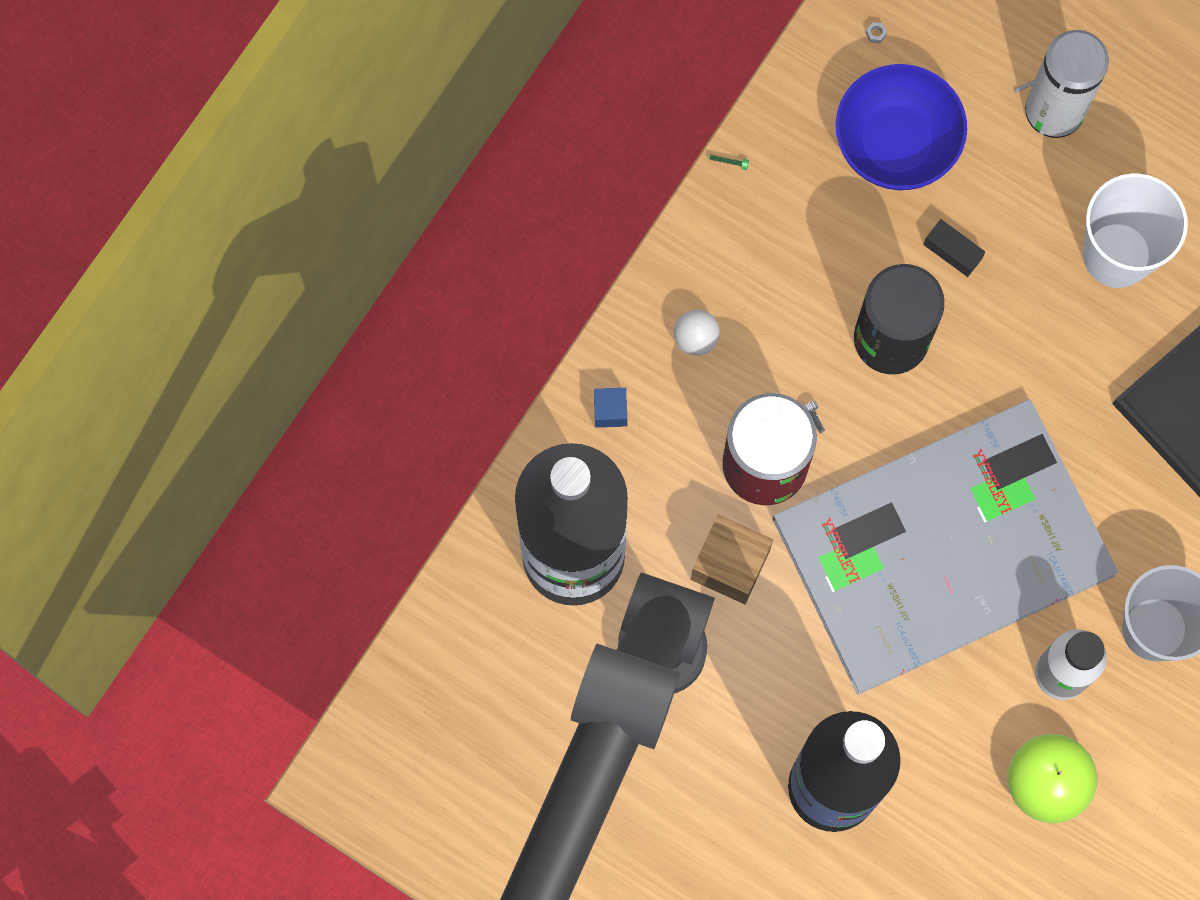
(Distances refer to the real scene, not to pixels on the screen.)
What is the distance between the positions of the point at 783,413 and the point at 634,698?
472 millimetres

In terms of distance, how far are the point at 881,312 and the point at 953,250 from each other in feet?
0.493

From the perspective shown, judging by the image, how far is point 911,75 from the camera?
2.591m

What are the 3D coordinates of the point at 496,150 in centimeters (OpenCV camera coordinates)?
(-11.6, -33.5, 329.7)

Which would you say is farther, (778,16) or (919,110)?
(778,16)

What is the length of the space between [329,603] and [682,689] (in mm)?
783

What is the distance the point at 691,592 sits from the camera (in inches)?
91.67

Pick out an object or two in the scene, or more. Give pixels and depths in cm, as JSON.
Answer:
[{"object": "can", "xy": [1066, 83], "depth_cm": 248.0}, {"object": "bottle", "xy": [843, 771], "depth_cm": 224.9}]

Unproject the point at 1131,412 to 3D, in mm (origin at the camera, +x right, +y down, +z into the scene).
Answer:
(457, -32, 2533)

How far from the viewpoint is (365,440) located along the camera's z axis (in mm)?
3222

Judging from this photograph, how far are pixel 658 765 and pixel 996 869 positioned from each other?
0.295 meters

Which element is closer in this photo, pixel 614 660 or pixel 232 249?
pixel 614 660

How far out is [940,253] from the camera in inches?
101.33

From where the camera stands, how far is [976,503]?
2.514 metres

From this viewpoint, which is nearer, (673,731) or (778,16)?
(673,731)

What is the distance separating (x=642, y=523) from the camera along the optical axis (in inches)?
99.58

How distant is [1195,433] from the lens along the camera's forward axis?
2.544 m

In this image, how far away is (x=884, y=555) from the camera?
2504mm
